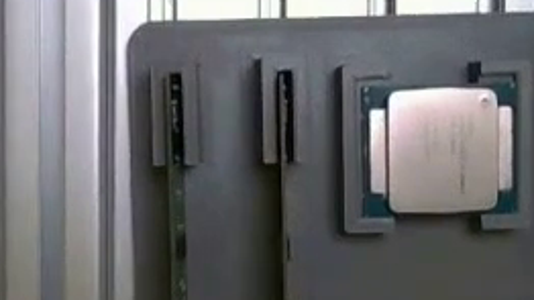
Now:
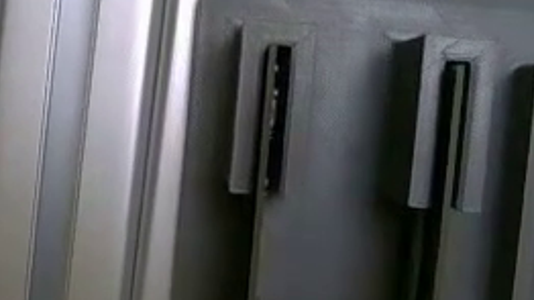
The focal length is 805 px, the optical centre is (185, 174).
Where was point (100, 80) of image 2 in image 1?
[71, 106]
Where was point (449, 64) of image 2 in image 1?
[278, 73]
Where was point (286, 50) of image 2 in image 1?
[177, 75]
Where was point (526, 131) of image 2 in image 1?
[340, 108]
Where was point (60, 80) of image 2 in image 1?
[45, 108]
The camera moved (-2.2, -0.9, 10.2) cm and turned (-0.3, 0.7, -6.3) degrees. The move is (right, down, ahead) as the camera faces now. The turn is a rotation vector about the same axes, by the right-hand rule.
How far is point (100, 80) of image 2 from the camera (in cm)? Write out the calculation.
Match in image 1: (71, 106)
Lens distortion: small
With the camera's turn undone = (71, 106) rotated by (0.3, -0.7, 6.3) degrees = (69, 89)
Disparity in x = 69 - 100 = -31 px
Pixels from centre = 69 - 185 = -116 px
Depth = (focal length * move right - pixels from centre * move ahead) / disparity = (805 * (-2.2) - (-116) * 10.2) / (-31) = (-1771 - (-1183.2)) / (-31) = -587.8 / (-31) = 19.0 cm
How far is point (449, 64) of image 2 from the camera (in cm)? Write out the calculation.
Match in image 1: (278, 73)
Lens distortion: small
With the camera's turn undone = (278, 73) rotated by (0.3, -0.7, 6.3) degrees = (279, 79)
Disparity in x = 279 - 449 = -170 px
Pixels from centre = 279 - 185 = 94 px
Depth = (focal length * move right - pixels from centre * move ahead) / disparity = (805 * (-2.2) - 94 * 10.2) / (-170) = (-1771 - 958.8) / (-170) = -2729.8 / (-170) = 16.1 cm
